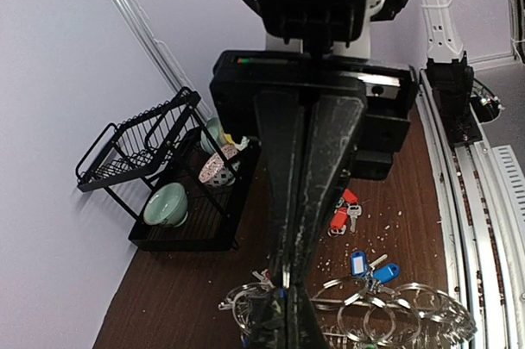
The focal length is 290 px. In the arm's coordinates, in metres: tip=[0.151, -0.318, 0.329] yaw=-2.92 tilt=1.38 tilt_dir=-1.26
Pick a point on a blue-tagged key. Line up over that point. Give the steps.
Blue-tagged key: pixel (359, 264)
Spot straight below the gripper: below the image
Error right in the image ≈ -0.019 m
Error up in the image ≈ 0.180 m
Image right, in the arm's axes = (cos(yaw), sin(yaw)) = (cos(-2.92), sin(-2.92)) = (-0.976, -0.220)
Image up, in the arm's axes = (-sin(yaw), cos(yaw)) = (0.220, -0.976)
Move = error right × image right + error up × image up = -0.019 × (-0.976, -0.220) + 0.180 × (0.220, -0.976) = (0.058, -0.172) m
New position = tip + move = (0.151, -0.318) + (0.058, -0.172) = (0.209, -0.490) m
Length of the move = √(0.058² + (-0.172)²) = 0.182 m
Lined up already (within 0.02 m)? 0.182 ≥ 0.02, so no
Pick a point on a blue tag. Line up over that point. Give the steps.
Blue tag: pixel (389, 271)
Spot straight below the gripper: below the image
Error right in the image ≈ 0.022 m
Error up in the image ≈ 0.156 m
Image right, in the arm's axes = (cos(yaw), sin(yaw)) = (cos(-2.92), sin(-2.92)) = (-0.976, -0.220)
Image up, in the arm's axes = (-sin(yaw), cos(yaw)) = (0.220, -0.976)
Move = error right × image right + error up × image up = 0.022 × (-0.976, -0.220) + 0.156 × (0.220, -0.976) = (0.013, -0.157) m
New position = tip + move = (0.151, -0.318) + (0.013, -0.157) = (0.164, -0.475) m
Length of the move = √(0.013² + (-0.157)²) = 0.158 m
Lined up already (within 0.02 m)? 0.158 ≥ 0.02, so no
